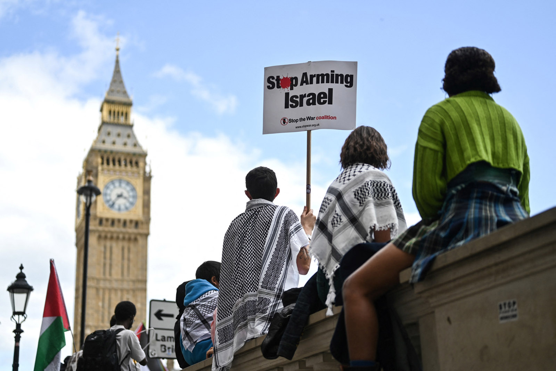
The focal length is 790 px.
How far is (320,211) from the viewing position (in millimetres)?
3660

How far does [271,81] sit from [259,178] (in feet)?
3.89

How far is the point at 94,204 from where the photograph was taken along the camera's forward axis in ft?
213

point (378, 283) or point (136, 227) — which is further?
point (136, 227)

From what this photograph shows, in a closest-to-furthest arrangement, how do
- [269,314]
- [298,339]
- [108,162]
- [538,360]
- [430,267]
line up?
[538,360]
[430,267]
[298,339]
[269,314]
[108,162]

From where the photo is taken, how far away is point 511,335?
7.66 feet

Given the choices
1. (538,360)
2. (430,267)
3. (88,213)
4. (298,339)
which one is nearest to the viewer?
(538,360)

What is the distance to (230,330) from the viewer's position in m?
4.73

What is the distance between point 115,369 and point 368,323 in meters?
3.31

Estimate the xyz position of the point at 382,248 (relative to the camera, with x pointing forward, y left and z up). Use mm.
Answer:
(2986, -394, -238)

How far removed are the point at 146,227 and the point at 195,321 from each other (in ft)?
206

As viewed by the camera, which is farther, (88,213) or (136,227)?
(136,227)

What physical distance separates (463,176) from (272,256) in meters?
1.90

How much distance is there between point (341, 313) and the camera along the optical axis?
120 inches

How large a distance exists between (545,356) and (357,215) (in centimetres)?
141

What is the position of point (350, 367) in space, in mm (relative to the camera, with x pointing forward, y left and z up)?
(2848, -261, -655)

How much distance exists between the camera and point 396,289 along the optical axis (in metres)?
3.04

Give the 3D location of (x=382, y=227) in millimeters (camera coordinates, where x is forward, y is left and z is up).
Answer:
(3420, -453, -181)

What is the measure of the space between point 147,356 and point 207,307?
5.57 metres

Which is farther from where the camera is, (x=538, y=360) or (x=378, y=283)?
(x=378, y=283)

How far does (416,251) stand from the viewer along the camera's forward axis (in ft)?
9.15

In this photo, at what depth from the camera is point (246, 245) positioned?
15.5 feet

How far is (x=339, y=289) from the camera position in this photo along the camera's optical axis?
340 centimetres
